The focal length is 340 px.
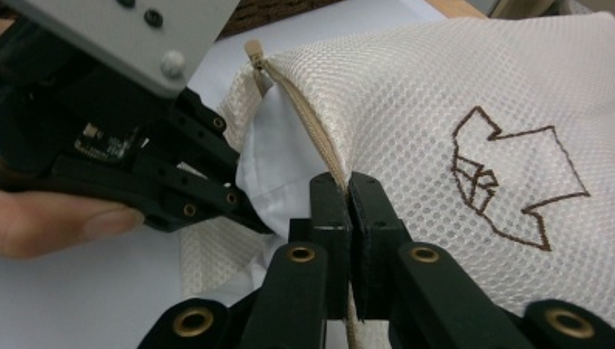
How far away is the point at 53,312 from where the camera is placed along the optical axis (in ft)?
0.549

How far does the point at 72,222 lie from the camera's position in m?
0.117

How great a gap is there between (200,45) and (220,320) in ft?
0.236

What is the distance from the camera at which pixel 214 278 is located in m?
0.181

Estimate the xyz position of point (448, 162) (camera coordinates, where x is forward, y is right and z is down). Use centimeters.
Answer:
(13.3, 5.6, -0.5)

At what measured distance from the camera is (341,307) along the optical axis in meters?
0.078

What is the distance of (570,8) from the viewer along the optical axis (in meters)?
1.438

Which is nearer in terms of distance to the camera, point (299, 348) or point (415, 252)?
point (299, 348)

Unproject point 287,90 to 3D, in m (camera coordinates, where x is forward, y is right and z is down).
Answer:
(0.142, -0.008, -0.035)

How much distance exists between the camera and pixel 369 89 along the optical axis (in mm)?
149

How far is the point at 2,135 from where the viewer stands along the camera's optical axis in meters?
0.101

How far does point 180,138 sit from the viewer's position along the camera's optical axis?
154 mm

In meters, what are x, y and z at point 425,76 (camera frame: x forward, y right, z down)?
(0.158, 0.056, -0.046)

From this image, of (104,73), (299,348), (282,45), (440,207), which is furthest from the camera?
(282,45)

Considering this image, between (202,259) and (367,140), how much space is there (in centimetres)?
11.5

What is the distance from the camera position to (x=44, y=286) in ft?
0.567

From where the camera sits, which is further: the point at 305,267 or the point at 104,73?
the point at 104,73

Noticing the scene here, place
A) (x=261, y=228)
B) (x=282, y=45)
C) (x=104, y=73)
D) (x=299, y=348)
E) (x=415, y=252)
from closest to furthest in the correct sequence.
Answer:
1. (x=299, y=348)
2. (x=415, y=252)
3. (x=104, y=73)
4. (x=261, y=228)
5. (x=282, y=45)

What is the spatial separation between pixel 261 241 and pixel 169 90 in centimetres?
12.1

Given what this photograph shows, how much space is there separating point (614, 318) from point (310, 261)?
12.8 cm

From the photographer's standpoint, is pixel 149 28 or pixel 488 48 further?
pixel 488 48

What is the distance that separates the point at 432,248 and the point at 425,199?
57 mm

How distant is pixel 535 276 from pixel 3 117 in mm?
184
